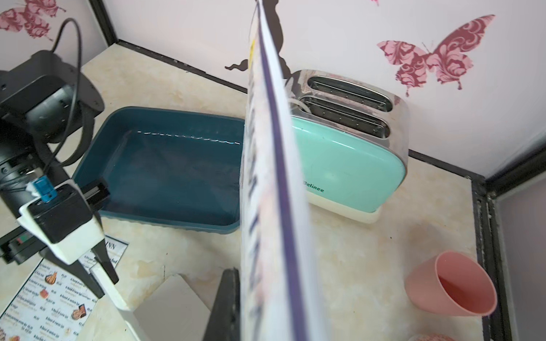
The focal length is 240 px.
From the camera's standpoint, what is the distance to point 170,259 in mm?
460

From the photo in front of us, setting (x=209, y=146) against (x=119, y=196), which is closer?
(x=119, y=196)

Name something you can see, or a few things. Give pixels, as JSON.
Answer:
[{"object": "pink plastic cup", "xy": [452, 289]}]

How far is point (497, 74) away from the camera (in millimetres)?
518

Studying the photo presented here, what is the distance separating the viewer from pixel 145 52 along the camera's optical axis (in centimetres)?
76.2

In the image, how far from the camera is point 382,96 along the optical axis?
1.546ft

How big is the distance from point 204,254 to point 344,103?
372 mm

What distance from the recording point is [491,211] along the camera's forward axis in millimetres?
633

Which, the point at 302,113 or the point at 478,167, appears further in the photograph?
the point at 478,167

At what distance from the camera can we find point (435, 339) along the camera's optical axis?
1.291 feet

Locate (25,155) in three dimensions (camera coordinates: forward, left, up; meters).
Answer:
(0.214, 0.248, 0.013)

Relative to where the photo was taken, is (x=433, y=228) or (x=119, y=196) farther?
(x=433, y=228)

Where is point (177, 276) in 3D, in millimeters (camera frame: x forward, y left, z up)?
(444, 177, -179)

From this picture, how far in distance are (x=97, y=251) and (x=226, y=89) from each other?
1.849ft

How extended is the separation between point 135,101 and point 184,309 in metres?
0.521

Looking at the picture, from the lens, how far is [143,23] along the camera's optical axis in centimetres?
70.0

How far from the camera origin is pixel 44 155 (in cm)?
22.7

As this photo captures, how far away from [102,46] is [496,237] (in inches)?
48.00
